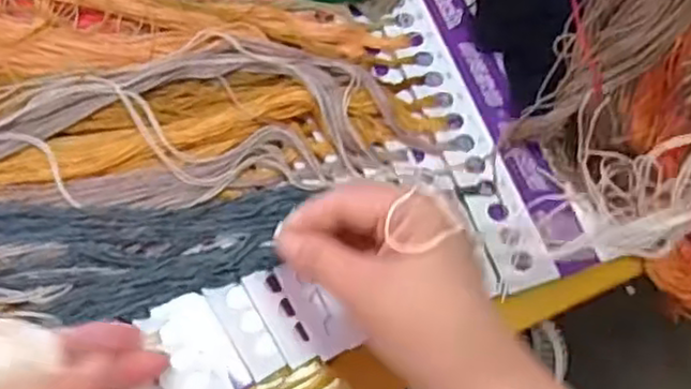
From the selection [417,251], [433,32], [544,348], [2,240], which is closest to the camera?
[417,251]

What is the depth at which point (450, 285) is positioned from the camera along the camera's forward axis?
0.270m

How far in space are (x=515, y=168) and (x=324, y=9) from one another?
0.137 m

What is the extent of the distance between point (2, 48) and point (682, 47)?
1.089ft

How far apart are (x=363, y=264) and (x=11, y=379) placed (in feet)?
0.442

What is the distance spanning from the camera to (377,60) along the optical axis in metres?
0.396

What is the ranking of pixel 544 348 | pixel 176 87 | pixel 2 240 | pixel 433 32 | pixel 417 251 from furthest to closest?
pixel 544 348
pixel 433 32
pixel 176 87
pixel 2 240
pixel 417 251

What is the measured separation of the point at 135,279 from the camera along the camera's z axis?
1.113ft

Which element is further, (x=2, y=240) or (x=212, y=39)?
(x=212, y=39)

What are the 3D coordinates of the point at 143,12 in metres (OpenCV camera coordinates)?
(-0.113, -0.101, 0.368)

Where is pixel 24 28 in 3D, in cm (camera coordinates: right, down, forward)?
(-17.6, -9.1, 35.4)

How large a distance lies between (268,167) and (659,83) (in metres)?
0.188

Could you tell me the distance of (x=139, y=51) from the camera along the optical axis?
0.366m

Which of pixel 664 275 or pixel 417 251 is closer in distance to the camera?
pixel 417 251

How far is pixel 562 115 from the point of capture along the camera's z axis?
1.208 ft

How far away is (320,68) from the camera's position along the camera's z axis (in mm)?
375

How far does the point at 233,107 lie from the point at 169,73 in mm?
41

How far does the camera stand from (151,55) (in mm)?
365

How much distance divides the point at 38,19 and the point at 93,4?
0.032 meters

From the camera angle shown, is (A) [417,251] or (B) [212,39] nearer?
(A) [417,251]

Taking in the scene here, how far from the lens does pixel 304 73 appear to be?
36.8cm

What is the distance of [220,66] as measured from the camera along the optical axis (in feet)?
1.209

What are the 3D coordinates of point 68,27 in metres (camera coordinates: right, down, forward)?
(-0.154, -0.093, 0.362)
